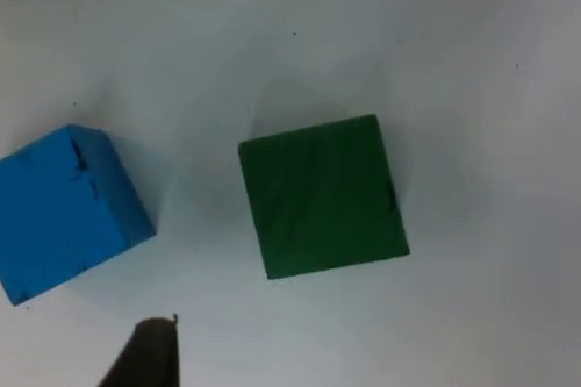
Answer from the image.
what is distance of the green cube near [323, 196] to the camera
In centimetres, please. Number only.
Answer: 23.9
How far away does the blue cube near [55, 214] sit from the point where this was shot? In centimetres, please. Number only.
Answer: 25.3
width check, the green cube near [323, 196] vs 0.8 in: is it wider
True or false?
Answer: True.
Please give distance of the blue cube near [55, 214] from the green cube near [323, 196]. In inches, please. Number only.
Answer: 3.7
